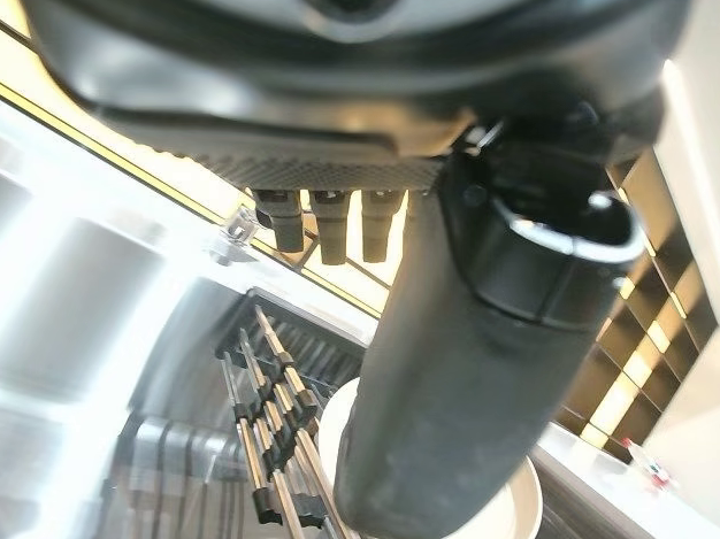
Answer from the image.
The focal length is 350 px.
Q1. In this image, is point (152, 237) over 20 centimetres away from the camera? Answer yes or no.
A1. Yes.

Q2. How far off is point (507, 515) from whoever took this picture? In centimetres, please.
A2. 29.3 centimetres.

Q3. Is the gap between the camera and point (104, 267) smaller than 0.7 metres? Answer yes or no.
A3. Yes.

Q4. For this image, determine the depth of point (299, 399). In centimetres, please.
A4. 26.6 centimetres.

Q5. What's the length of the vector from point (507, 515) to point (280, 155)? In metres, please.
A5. 0.354 metres.

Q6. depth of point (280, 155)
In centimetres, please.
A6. 6.9 centimetres.

